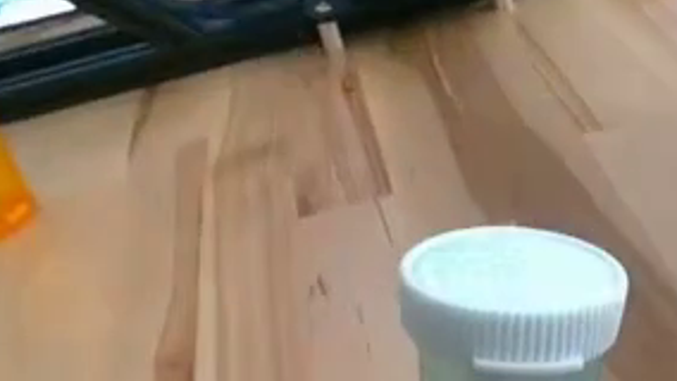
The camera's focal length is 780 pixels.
Q1. What's the white cap near (516, 291)'s width, in inches?
A1. 1.0 inches

